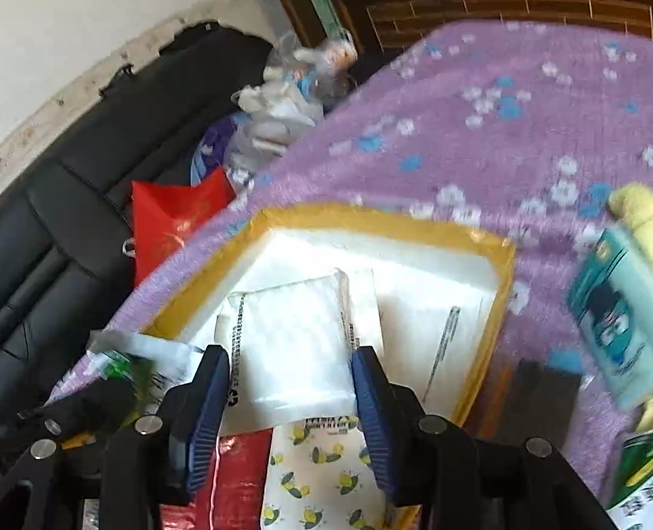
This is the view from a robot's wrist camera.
Range to the white flat pouch at (293, 345)? A rough figure will do. Answer in a sentence. I'd say 13 cm.
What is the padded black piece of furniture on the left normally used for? It is normally used for sitting on.
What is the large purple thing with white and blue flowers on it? It is a floral cloth covering the surface under the other items.
Give me the depth of the black sofa at (24, 262). A rough figure will do. Tell me briefly. 73 cm from the camera.
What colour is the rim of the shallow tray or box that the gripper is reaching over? The rim is golden yellow.
